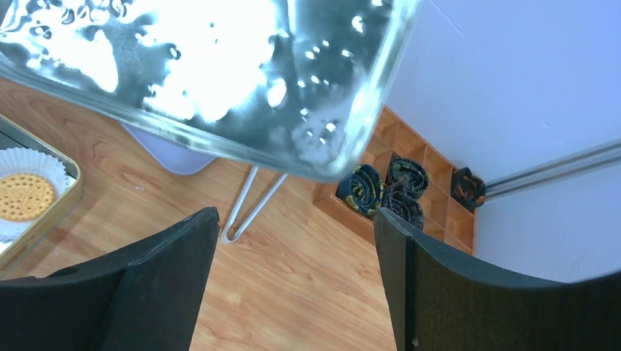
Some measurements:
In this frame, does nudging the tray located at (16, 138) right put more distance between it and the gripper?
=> No
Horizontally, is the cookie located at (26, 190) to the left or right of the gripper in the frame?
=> Left
